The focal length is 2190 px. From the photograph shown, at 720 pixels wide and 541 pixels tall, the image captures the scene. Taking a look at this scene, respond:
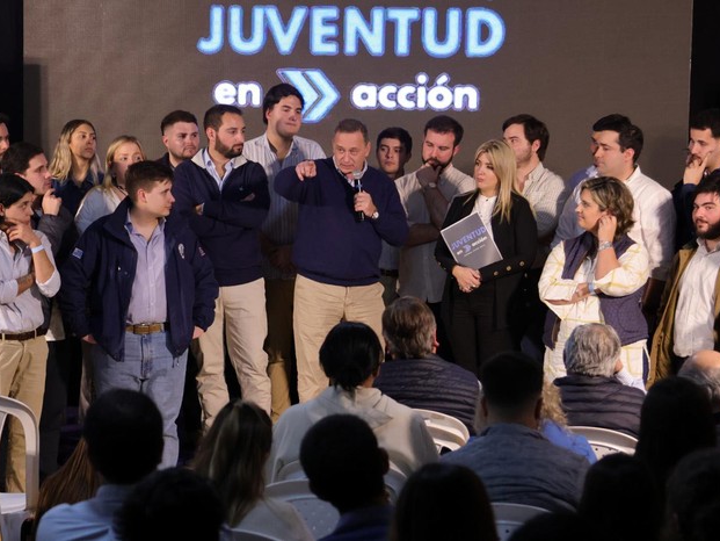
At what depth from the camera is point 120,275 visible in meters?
10.2

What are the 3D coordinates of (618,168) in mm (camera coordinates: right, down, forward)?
(1398, -549, 11835)

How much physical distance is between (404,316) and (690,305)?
2.55 m

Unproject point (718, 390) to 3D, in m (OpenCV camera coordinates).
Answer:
(1.16, 0.39, 7.10)

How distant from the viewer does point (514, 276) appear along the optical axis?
11592mm

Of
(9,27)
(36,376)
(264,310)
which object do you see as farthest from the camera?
(9,27)

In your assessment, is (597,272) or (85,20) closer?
(597,272)

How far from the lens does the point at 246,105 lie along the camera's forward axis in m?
13.7

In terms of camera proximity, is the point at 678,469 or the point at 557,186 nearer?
the point at 678,469

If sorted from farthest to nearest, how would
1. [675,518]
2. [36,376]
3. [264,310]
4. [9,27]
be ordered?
1. [9,27]
2. [264,310]
3. [36,376]
4. [675,518]

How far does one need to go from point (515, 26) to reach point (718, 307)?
3.53 metres

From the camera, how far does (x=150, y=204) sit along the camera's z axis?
33.4 ft

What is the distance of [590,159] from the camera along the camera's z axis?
1351cm

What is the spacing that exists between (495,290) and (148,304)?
216 cm

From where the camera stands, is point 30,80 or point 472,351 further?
point 30,80

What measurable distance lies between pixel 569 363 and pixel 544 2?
18.9ft

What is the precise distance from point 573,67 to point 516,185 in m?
2.09

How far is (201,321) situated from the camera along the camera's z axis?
10.6m

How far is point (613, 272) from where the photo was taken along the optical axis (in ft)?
34.0

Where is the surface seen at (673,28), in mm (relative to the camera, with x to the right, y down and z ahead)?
(1928, -1489, 13476)

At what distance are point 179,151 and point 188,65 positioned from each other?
164cm

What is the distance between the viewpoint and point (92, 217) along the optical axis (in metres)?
11.3

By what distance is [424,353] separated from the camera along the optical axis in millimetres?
8545
